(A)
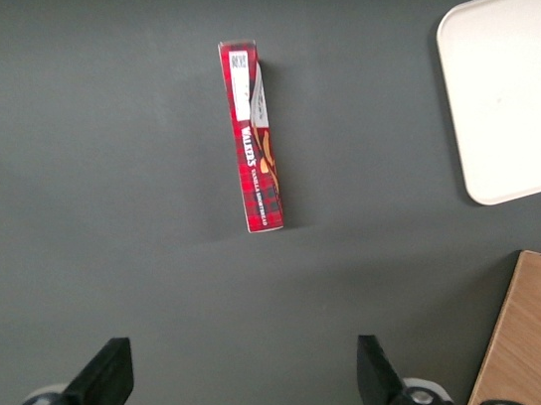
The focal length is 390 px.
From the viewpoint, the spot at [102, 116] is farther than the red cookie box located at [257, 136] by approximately 0.094 m.
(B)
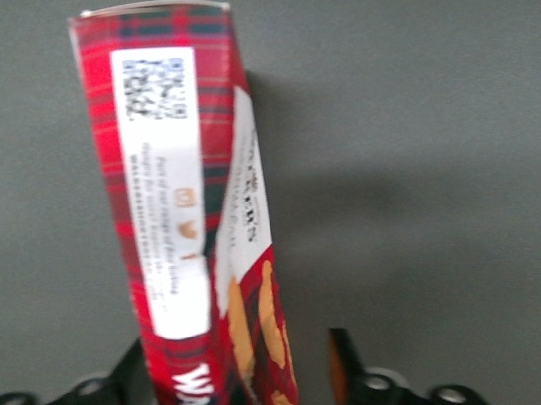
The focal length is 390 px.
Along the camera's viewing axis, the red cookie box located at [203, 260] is 0.095 m out.
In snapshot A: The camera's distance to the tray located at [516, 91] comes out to 0.516 m.
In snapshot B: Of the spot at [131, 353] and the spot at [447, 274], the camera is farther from the spot at [447, 274].
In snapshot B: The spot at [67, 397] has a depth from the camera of 0.105 m.
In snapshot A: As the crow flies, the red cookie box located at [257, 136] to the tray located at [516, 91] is 0.359 m.
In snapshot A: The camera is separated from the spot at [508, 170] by 0.531 m.
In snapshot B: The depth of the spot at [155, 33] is 0.082 m.
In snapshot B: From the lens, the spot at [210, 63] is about 0.084 m away.
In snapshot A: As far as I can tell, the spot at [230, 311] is 0.571 m from the camera.
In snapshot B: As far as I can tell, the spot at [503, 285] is 0.215 m from the camera.
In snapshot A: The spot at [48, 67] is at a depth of 0.525 m.
